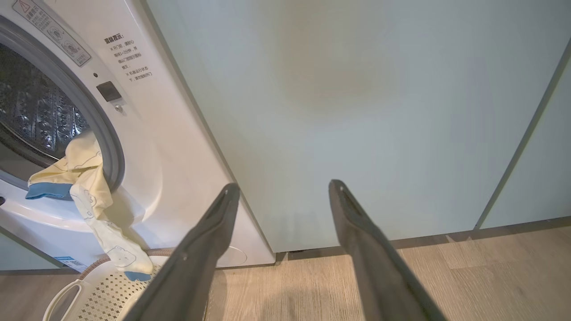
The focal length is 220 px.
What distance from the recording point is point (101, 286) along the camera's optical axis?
0.50m

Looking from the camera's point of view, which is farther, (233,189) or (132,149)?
(132,149)

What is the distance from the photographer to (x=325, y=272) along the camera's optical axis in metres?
0.51

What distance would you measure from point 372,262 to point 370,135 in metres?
0.24

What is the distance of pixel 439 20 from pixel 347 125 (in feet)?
0.44

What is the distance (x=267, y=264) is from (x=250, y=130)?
41.1cm

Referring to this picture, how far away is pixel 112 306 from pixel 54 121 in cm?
46.4

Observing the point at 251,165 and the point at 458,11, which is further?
the point at 251,165

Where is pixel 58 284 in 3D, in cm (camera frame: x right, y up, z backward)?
(-70.9, -38.6, -63.6)

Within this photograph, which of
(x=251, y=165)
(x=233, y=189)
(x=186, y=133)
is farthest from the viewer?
(x=251, y=165)

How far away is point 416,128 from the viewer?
0.28 m

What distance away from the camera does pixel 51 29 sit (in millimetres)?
216

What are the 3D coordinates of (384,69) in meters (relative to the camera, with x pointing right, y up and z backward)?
(0.106, 0.098, -0.228)

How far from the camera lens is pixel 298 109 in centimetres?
25.8

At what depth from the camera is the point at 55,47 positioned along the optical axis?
0.753 ft

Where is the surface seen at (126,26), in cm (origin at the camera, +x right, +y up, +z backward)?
(-15.3, 13.1, -20.2)

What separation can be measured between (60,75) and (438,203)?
0.58 meters

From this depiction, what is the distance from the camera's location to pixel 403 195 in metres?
0.36

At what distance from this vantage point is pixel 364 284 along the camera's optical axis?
0.222 ft

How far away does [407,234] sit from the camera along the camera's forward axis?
0.44m

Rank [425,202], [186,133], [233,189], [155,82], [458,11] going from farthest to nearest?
[425,202], [186,133], [155,82], [458,11], [233,189]

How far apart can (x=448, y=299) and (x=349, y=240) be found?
20.45 inches

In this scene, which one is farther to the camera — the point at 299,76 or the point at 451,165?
the point at 451,165
